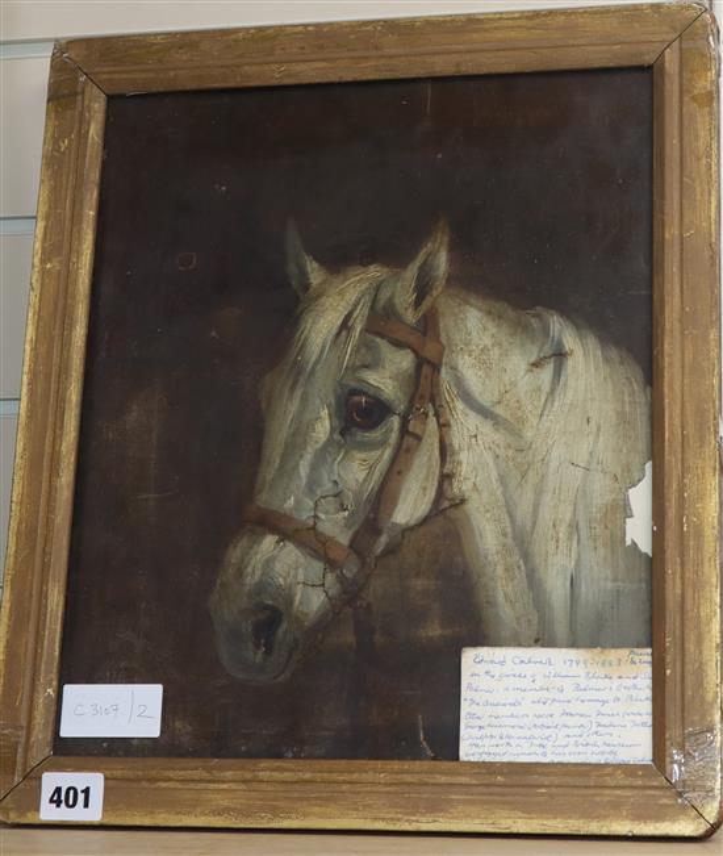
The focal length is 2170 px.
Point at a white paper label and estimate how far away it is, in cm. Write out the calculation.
Pixel: (556, 705)
Opposite edges: (462, 704), (651, 706)
Span in pixels = √((651 - 462)² + (706 - 704)²) = 189 px
Actual span ≈ 9.0 cm
Distance from the camera = focal length · actual span / span in pixels = 2170 · 9.0 / 189 = 103.3 cm
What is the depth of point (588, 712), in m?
1.027
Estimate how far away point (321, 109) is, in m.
1.138
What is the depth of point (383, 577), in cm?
106.5
